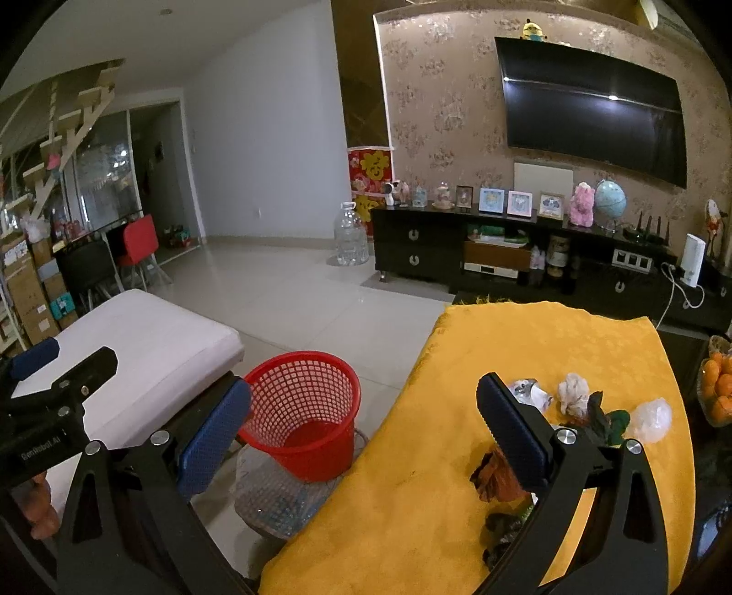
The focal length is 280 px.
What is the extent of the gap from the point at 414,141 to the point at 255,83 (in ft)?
5.405

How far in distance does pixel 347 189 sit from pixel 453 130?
0.900m

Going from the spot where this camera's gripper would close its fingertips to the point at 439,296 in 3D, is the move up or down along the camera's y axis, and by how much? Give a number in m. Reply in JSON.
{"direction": "up", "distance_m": 0.058}

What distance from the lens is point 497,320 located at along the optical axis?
1.771 ft

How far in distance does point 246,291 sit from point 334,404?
146.8cm

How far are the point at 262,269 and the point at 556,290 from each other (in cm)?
197.7

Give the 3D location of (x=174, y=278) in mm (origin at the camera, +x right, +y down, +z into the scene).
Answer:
(-1822, -215, 2263)

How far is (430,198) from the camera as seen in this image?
56.31 inches

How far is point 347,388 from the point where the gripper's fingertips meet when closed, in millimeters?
345

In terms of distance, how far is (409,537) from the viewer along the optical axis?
0.213 metres

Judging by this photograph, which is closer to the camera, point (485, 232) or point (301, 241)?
point (485, 232)

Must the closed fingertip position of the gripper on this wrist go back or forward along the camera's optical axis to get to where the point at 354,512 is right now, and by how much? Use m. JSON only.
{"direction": "forward", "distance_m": 0.117}

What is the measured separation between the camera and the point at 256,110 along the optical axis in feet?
6.557

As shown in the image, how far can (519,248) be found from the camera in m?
1.208

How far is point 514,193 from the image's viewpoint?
1.144 m

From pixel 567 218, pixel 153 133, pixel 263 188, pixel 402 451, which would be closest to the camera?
pixel 402 451

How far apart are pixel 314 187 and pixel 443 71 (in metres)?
1.338

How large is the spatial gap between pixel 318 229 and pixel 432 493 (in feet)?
7.377

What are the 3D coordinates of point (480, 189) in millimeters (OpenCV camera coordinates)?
(591, -569, 1276)

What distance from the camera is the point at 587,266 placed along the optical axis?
3.194 ft

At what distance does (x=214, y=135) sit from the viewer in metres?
2.385

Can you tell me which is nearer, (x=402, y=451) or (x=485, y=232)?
(x=402, y=451)

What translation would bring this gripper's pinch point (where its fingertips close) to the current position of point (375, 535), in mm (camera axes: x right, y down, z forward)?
(11, 208, 90)

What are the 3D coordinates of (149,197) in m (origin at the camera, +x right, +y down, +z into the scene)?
(-3.757, -1.806, 3.650)

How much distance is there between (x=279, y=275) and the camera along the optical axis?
1.926 m

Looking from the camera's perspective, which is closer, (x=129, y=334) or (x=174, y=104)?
(x=129, y=334)

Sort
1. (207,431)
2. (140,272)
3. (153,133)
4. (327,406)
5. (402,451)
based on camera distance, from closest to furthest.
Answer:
(207,431) → (402,451) → (327,406) → (140,272) → (153,133)
